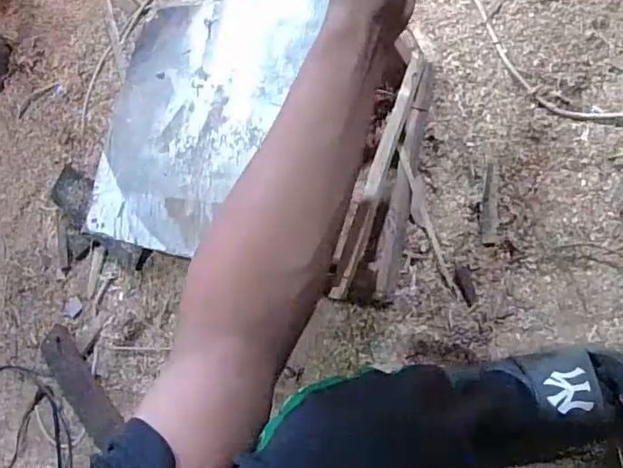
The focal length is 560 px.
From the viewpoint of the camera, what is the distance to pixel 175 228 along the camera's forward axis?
58.5 cm

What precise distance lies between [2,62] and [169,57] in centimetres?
69.1

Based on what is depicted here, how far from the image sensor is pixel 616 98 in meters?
0.62

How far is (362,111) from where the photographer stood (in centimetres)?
37.7

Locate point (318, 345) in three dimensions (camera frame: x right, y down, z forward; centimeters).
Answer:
(0.4, 14.7, 72.7)

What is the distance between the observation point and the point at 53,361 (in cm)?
91.2

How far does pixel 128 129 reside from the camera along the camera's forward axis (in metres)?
0.65

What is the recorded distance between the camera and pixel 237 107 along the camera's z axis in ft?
1.91

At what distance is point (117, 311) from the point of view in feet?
2.88

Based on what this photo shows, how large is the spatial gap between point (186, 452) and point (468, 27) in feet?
2.21

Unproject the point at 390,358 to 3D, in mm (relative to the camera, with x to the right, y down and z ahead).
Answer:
(92, 156, 676)

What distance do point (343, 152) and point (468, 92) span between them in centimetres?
39.8

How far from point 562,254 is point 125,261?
0.67 metres

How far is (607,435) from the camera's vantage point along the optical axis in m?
0.54

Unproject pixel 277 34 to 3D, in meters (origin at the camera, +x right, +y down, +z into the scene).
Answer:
(-0.043, -0.213, 0.576)

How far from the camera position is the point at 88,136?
974 millimetres
